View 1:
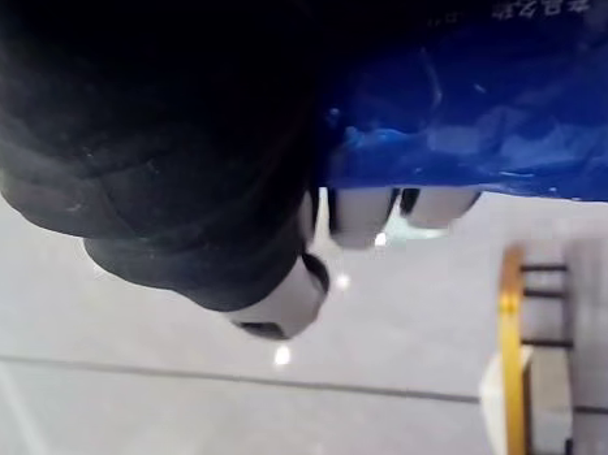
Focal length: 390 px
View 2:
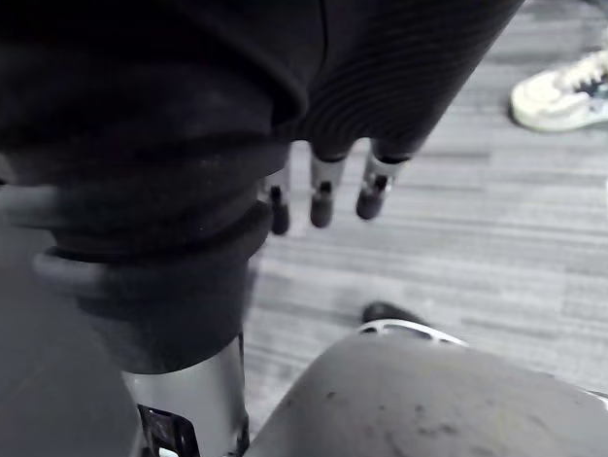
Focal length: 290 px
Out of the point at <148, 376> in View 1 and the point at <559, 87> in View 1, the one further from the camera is the point at <148, 376> in View 1.
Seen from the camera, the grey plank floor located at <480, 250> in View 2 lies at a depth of 496 mm.
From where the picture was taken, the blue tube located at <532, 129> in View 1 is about 75 mm away.
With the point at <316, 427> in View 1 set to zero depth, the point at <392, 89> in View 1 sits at -438 mm.
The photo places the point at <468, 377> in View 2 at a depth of 101 mm.
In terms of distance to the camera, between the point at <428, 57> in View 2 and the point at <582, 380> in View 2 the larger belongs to the point at <582, 380> in View 2.
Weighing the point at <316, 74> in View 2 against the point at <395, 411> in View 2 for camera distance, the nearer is the point at <316, 74> in View 2.
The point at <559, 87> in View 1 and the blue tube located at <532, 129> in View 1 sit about 9 mm from each other.
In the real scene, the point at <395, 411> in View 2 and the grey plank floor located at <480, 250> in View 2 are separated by 490 mm, point to point.
